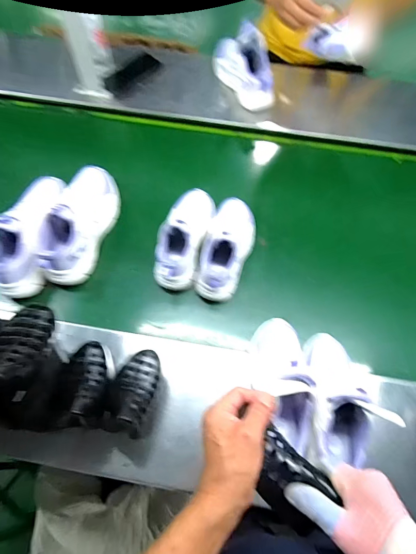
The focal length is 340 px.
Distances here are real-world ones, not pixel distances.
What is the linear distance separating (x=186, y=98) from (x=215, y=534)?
1.05m

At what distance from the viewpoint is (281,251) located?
776mm

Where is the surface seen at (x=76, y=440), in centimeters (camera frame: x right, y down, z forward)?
(-23.1, 28.8, 60.1)

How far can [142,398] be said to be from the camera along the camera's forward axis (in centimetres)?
50.5

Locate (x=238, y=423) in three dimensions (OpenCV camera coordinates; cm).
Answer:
(3.2, 15.8, 36.7)

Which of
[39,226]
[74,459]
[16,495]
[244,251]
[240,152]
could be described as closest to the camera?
[74,459]

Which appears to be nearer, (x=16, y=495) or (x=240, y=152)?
(x=240, y=152)

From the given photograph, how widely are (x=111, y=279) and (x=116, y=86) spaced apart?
21.63 inches

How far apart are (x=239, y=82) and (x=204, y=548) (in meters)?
0.93

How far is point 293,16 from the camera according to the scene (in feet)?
2.60

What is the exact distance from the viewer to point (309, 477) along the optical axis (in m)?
0.36

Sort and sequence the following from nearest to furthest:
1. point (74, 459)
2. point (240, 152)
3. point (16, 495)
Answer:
point (74, 459), point (240, 152), point (16, 495)

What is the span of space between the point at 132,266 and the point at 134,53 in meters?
0.61

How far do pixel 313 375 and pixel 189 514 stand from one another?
32.6 centimetres

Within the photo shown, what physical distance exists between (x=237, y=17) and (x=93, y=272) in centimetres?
221.7

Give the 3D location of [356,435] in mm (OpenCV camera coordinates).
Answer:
(235, 250, 538)

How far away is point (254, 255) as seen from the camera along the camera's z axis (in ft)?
2.46

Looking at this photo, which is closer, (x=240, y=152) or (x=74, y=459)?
(x=74, y=459)

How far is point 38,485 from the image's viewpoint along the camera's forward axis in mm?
982

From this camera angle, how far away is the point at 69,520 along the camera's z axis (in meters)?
0.95

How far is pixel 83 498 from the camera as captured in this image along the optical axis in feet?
3.18

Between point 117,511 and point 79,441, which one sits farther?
point 117,511

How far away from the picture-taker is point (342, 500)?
0.34 metres
